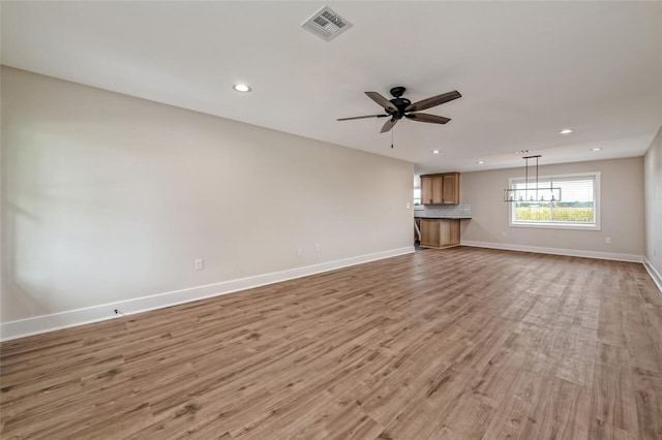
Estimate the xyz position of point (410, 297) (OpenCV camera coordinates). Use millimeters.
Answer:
(1020, 1007, 3381)

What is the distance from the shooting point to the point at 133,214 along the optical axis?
9.53ft

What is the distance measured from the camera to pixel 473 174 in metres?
8.03

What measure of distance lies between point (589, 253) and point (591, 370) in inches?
241

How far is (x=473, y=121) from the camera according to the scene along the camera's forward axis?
3592mm

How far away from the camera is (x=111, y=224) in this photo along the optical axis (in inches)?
109

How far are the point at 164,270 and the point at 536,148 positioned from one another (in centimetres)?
652

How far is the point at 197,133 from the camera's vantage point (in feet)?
10.9

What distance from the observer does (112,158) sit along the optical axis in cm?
277

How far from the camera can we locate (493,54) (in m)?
2.07

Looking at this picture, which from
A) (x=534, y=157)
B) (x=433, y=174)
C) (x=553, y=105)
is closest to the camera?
(x=553, y=105)

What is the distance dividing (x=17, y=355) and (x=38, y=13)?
2526mm

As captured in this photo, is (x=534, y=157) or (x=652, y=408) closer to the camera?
(x=652, y=408)

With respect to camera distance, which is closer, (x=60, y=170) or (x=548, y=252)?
(x=60, y=170)

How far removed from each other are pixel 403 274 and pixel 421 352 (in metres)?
2.56

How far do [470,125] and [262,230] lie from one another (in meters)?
3.39

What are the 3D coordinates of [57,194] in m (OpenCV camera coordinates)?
(-2.63, -0.24, 2.52)

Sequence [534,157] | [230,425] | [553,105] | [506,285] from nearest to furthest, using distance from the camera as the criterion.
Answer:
[230,425]
[553,105]
[506,285]
[534,157]

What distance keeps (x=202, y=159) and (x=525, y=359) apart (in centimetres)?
389

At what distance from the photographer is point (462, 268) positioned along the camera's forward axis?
511 centimetres

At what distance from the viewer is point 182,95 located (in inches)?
113

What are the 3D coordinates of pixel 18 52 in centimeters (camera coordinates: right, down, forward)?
(-251, -135, 211)

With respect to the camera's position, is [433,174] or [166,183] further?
[433,174]
